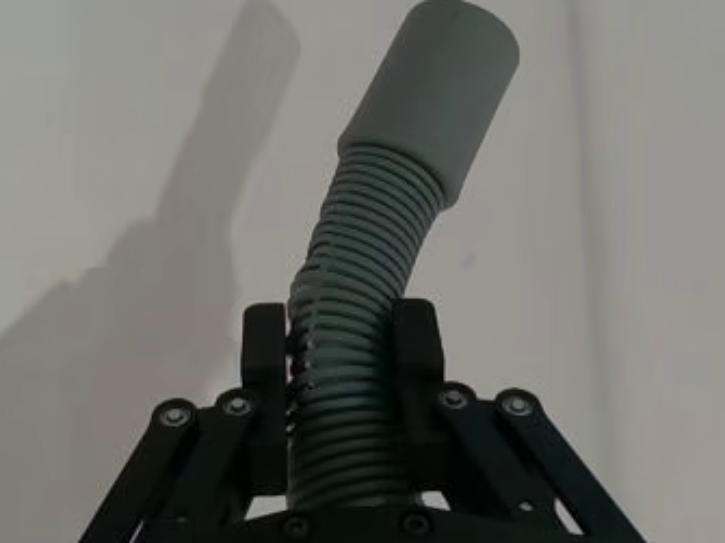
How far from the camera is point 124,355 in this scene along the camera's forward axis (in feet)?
0.644

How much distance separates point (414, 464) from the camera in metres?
0.150

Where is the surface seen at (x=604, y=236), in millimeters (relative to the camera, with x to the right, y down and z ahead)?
(96, -14, 346)

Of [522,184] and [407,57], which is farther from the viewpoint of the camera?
[522,184]

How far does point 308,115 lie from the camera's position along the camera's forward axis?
0.236m

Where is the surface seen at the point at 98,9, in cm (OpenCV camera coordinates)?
(-6.1, -6.1, 19.1)

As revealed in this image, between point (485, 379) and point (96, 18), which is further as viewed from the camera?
point (485, 379)

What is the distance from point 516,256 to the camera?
0.302 m

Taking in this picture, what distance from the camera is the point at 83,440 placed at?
18.8cm

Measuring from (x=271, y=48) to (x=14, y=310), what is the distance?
9.9cm

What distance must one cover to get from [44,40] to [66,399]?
0.262ft

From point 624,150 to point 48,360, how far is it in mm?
265

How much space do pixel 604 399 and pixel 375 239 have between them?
199 millimetres

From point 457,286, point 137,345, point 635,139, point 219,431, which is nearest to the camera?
point 219,431

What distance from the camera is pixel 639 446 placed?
1.159ft

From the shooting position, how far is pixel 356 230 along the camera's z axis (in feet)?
0.551

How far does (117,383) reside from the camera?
0.639 feet

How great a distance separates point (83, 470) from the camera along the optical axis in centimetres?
18.8

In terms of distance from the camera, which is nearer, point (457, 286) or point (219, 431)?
point (219, 431)

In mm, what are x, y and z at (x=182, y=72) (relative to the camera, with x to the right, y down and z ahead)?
(-45, -50, 207)

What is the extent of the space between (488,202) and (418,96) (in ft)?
0.405

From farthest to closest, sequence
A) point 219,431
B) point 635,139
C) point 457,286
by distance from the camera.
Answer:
point 635,139
point 457,286
point 219,431
